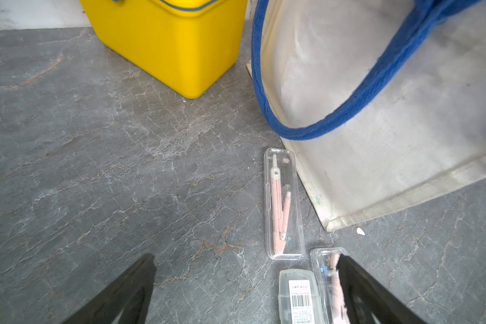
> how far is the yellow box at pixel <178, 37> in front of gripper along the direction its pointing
0.182 meters
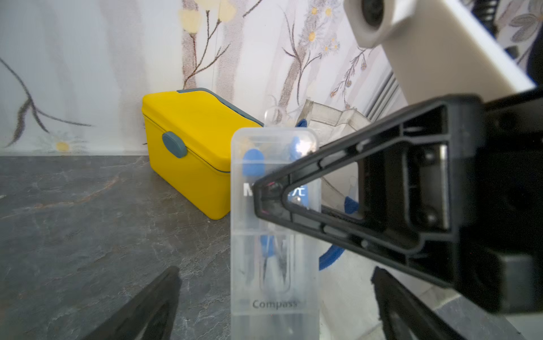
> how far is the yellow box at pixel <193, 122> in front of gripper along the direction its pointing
0.246 meters
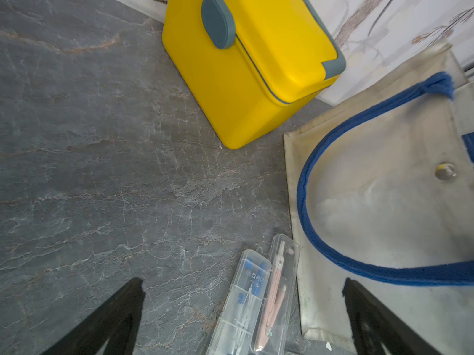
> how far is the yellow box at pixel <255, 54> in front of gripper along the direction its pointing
0.166 meters
